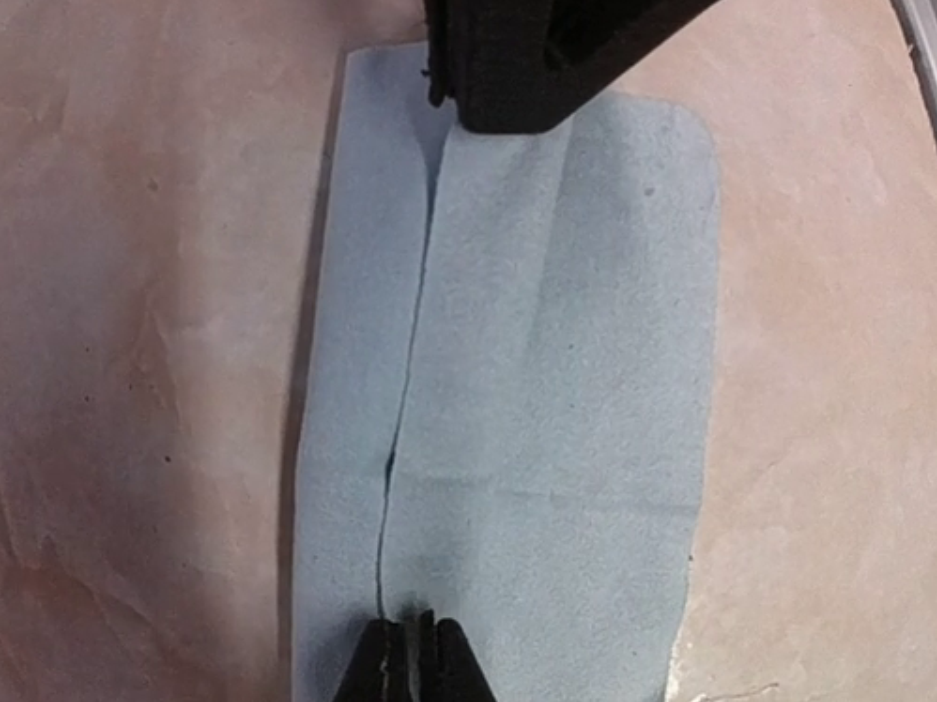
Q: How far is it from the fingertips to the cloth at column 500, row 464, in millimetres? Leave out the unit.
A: 34
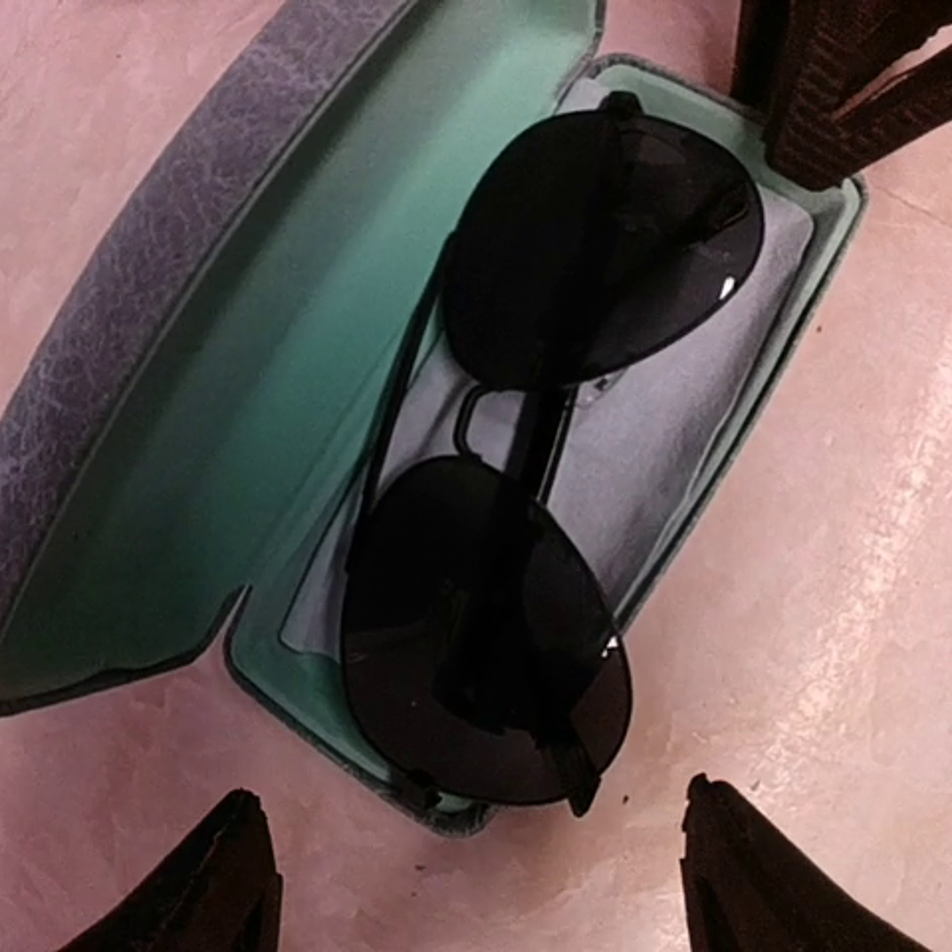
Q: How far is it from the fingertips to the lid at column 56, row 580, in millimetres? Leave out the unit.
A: 70
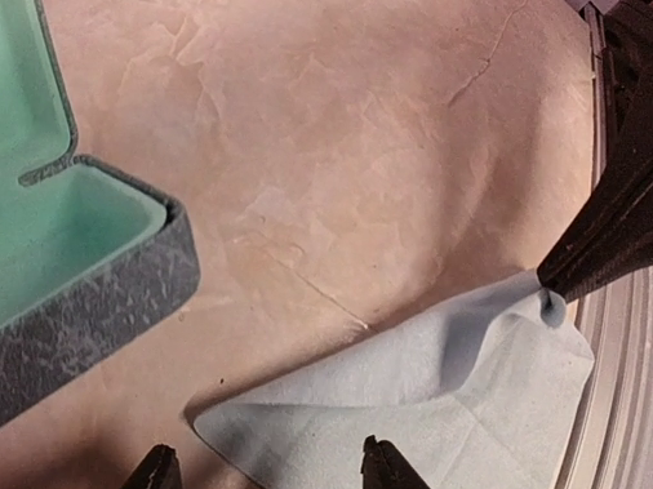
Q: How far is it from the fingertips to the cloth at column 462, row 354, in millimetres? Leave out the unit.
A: 68
